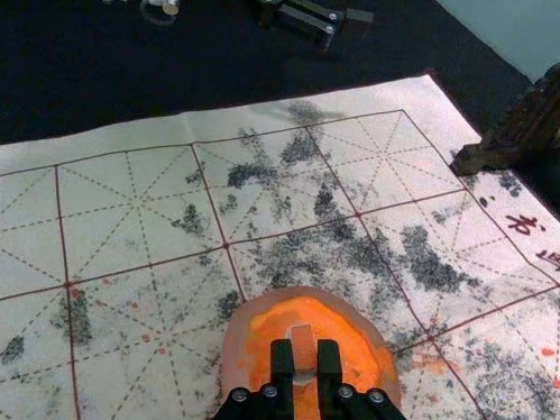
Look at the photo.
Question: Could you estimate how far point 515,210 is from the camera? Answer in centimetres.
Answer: 33 centimeters

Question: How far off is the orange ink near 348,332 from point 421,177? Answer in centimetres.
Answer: 16 centimeters

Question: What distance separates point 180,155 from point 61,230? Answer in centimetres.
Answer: 10 centimeters

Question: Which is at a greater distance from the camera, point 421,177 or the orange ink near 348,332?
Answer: Point 421,177

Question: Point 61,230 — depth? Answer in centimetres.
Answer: 29 centimeters

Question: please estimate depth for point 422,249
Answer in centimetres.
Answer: 30 centimeters

